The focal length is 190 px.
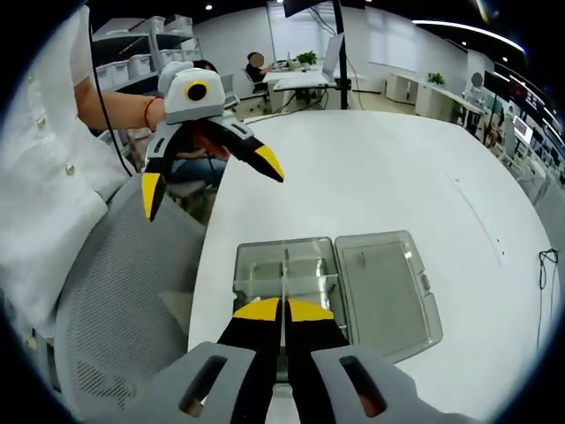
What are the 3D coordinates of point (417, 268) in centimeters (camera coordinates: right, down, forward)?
(17.0, 6.6, 18.6)

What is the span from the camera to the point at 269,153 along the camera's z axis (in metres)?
0.210

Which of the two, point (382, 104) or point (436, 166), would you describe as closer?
point (436, 166)

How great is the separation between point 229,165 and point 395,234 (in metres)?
0.387

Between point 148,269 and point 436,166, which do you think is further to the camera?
point 436,166

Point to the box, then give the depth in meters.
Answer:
(257, 266), 0.250 meters

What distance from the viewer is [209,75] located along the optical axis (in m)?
0.154

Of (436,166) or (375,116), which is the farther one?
(375,116)

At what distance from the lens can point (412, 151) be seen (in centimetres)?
41.0

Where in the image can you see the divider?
(282, 275)

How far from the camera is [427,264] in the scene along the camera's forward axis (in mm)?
211

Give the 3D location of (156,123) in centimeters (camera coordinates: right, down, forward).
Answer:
(-18.7, -13.8, 20.5)

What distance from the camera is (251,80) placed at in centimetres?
274.7

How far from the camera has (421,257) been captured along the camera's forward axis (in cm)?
22.1

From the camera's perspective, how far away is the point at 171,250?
0.801 ft

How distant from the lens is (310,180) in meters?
0.360

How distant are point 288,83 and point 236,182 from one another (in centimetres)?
60.0

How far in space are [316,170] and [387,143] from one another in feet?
0.842

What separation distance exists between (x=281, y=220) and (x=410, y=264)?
20.6 centimetres
